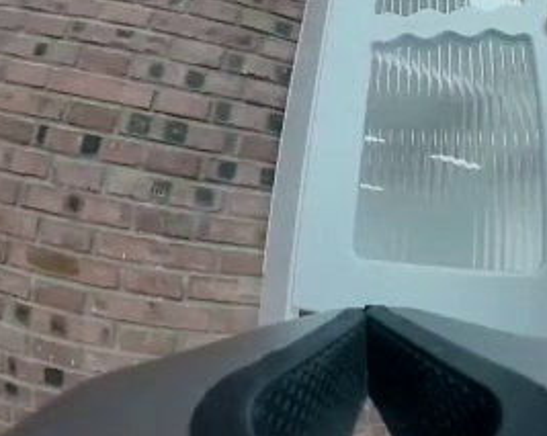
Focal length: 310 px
> Camera distance of the surface at (x=87, y=117), in cm?
around 58.2 centimeters
> Okay, the surface at (x=330, y=213) versus the surface at (x=375, y=387): which one's closer to the camera?
the surface at (x=375, y=387)
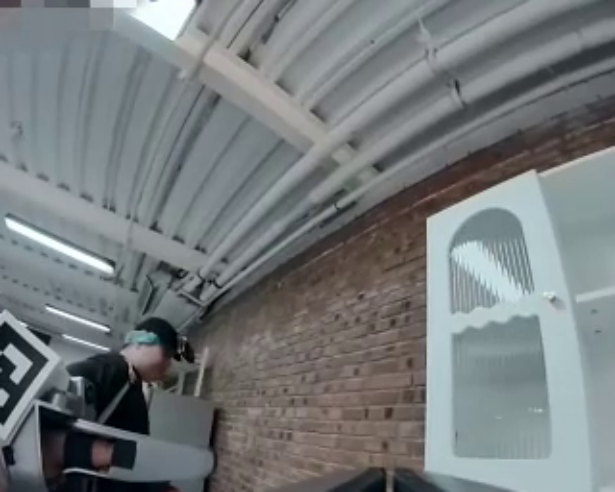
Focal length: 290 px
> Camera distance of the surface at (x=291, y=356), in cm?
around 156.3 centimeters
> Okay, the surface at (x=571, y=293) versus the surface at (x=550, y=141): which one's closer to the camera?
the surface at (x=571, y=293)
